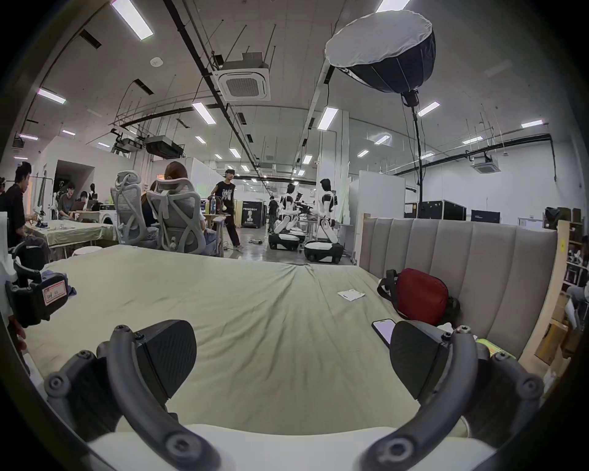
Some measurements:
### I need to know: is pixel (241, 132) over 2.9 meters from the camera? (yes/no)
Yes

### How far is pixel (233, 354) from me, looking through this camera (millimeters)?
316 millimeters

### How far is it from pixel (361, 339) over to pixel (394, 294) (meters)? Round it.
0.25 meters

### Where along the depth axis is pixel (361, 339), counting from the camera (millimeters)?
398 millimeters

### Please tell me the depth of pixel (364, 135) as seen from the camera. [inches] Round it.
234 inches

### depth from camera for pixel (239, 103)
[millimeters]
5027 millimeters

